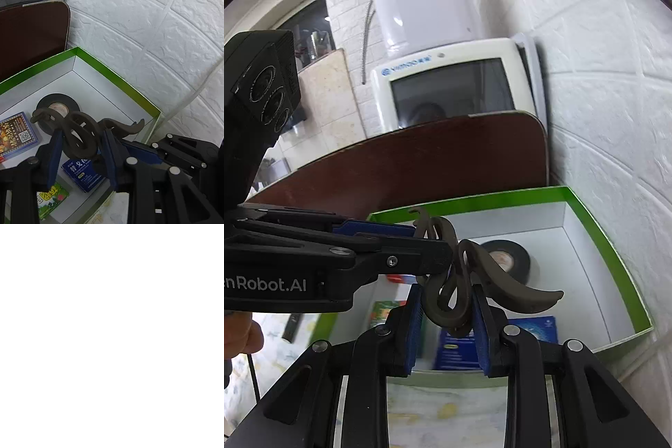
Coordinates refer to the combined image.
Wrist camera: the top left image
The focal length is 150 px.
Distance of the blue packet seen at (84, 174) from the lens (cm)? 19.4 centimeters
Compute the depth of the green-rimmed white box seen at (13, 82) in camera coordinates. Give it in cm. 17.8 centimeters
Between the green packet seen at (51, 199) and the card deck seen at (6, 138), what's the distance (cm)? 11.0 centimeters
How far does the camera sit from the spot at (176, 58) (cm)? 18.6 centimeters
